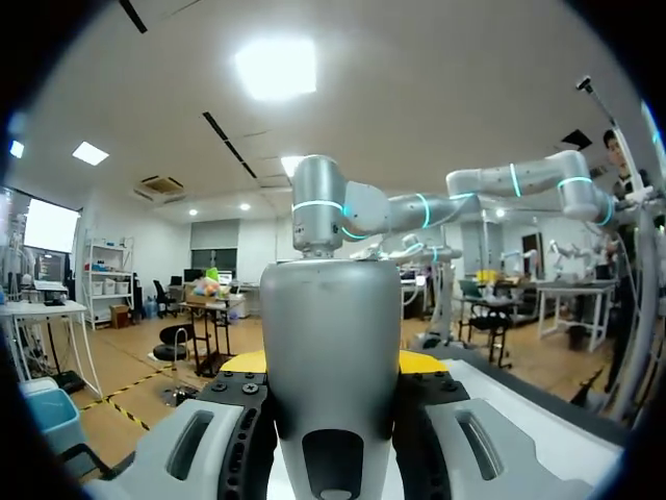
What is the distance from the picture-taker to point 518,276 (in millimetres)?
3160

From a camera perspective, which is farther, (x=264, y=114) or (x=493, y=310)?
(x=493, y=310)

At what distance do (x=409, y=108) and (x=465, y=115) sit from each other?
2.127 feet

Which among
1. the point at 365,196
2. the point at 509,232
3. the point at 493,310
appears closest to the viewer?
the point at 365,196

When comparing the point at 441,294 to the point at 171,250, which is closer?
the point at 441,294

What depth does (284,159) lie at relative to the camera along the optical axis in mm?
2797

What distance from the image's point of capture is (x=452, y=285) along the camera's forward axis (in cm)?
197.2

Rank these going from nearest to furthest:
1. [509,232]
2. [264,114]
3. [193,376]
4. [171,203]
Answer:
[193,376] → [264,114] → [171,203] → [509,232]

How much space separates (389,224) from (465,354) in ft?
1.452

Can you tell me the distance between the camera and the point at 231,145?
2289 millimetres

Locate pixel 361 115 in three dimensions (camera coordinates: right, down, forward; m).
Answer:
(0.247, -1.499, 1.958)

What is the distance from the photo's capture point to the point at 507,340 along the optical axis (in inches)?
91.90

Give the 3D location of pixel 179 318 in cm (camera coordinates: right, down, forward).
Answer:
(-352.1, 134.2, 383.6)

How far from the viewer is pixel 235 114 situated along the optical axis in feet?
5.691

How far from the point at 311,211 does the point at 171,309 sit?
217.82 inches

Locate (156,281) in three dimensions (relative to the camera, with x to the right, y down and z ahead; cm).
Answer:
(-409.0, 54.0, 370.2)

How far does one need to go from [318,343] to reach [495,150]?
11.236 feet

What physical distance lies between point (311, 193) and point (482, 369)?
566 millimetres

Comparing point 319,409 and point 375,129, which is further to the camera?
point 375,129

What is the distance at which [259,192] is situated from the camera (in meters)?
3.776

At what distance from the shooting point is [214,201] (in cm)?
389.1

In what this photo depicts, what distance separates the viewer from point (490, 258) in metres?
4.112

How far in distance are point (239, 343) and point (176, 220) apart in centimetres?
379.1
